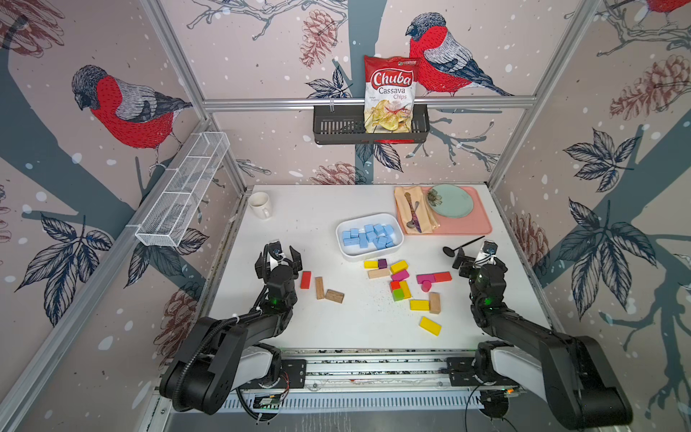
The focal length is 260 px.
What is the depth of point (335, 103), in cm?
92.8
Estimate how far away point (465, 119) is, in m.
1.022
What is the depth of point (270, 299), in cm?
68.4
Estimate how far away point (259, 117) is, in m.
1.012
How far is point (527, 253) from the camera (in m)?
1.033
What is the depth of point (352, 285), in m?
0.917
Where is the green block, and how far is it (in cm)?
(398, 293), 88.6 cm
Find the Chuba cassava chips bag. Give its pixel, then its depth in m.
(389, 99), 0.864 m
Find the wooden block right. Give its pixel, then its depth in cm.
(434, 297), 86.8 cm
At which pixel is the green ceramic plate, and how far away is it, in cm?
(451, 201), 115.0 cm
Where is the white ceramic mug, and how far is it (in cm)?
(258, 201), 107.5 cm
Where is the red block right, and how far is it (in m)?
(441, 276), 0.922 m
